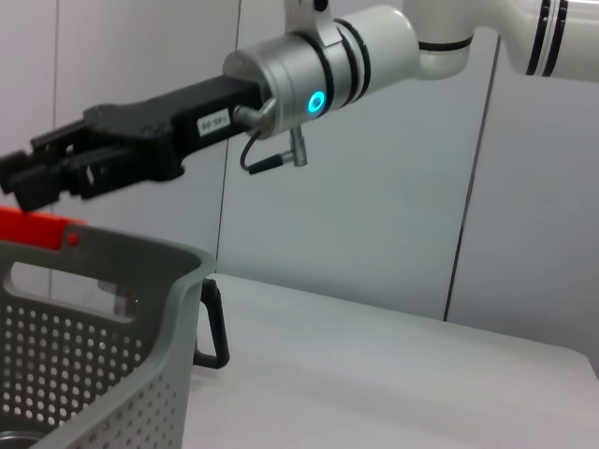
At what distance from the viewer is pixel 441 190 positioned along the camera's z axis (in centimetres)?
88.3

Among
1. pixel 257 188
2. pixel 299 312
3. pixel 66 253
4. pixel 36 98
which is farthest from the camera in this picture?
pixel 257 188

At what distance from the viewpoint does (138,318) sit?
0.401m

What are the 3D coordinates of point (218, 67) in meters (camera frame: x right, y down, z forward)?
(-0.114, -0.244, 0.871)

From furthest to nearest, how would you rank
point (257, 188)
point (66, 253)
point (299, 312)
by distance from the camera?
point (257, 188) > point (299, 312) > point (66, 253)

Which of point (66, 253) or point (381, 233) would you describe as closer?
point (66, 253)

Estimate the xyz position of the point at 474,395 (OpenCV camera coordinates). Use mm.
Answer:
(203, 188, 644)

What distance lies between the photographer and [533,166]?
2.782 feet

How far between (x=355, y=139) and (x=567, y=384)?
0.450m

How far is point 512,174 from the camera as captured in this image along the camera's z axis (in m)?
0.857

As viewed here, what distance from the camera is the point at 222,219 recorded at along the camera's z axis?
967mm

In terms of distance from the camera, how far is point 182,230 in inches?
33.47

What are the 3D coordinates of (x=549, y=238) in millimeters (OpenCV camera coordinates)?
(383, 15, 859)

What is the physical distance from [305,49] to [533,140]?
1.774 feet

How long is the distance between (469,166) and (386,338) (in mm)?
296

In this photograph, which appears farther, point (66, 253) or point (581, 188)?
point (581, 188)

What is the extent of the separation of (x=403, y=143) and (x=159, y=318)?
0.585 meters

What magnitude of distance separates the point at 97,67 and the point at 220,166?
34.8 cm

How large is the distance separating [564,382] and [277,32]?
2.092 feet

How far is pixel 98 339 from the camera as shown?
0.413 meters

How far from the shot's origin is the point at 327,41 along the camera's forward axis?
423 millimetres

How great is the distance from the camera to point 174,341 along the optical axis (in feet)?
0.993
